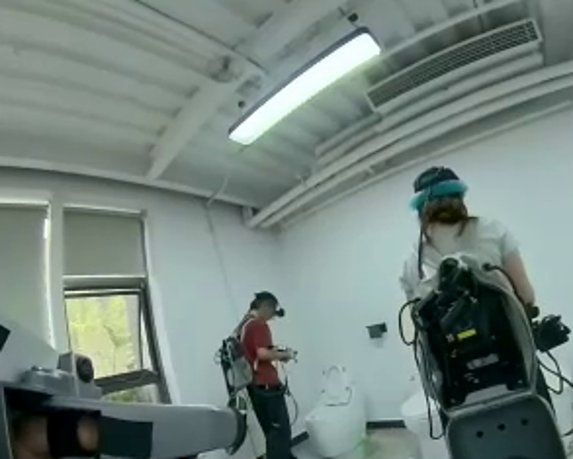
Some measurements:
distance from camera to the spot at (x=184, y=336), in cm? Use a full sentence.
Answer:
The distance between the lens and the spot at (x=184, y=336) is 257.0 centimetres.
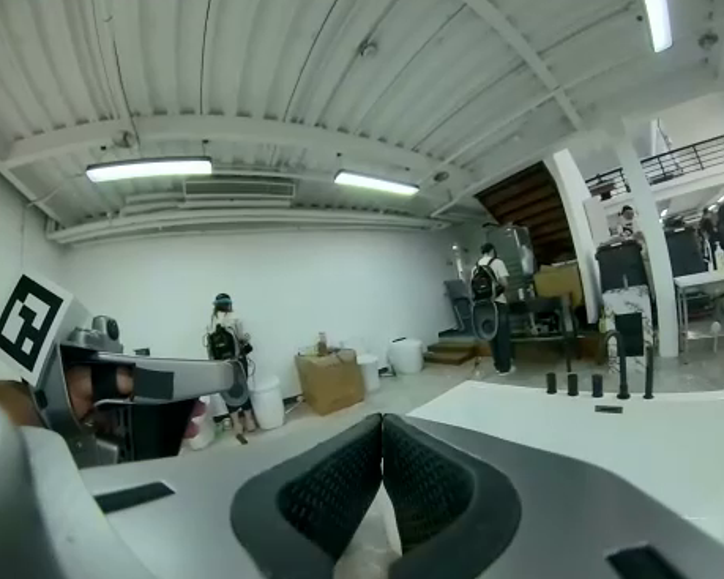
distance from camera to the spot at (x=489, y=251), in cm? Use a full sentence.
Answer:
The distance between the lens and the spot at (x=489, y=251) is 272.5 centimetres.
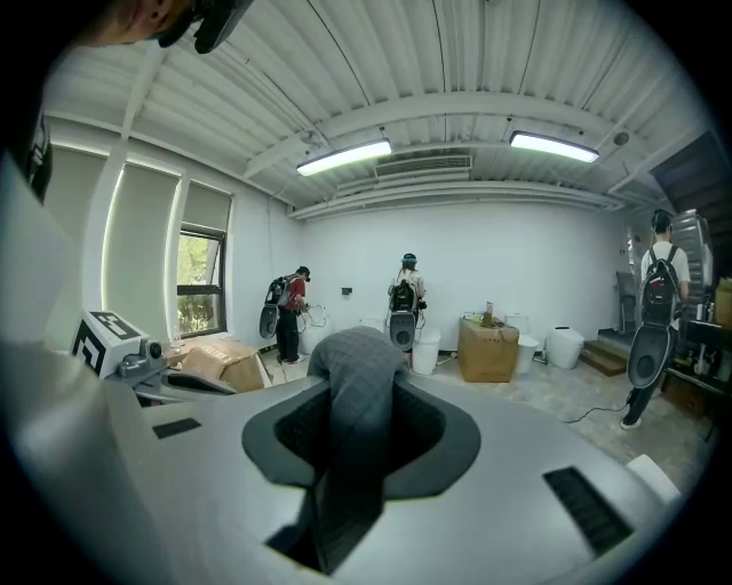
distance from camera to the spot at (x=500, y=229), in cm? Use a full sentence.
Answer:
The distance between the lens and the spot at (x=500, y=229) is 219.3 centimetres.
